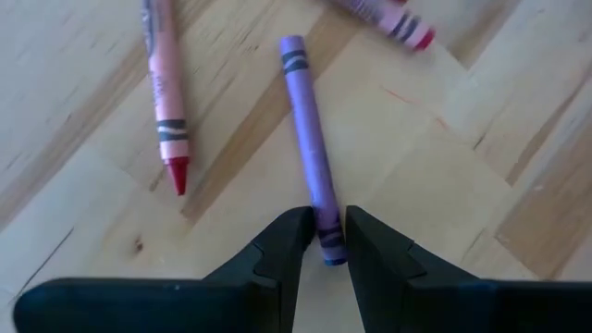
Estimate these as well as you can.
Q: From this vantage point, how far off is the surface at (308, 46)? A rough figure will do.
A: Approx. 4 inches.
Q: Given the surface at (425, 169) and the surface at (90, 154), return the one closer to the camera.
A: The surface at (90, 154).
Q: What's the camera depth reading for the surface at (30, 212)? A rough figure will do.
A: Approx. 3 inches.
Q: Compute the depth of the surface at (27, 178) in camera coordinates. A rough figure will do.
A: Approx. 3 inches.
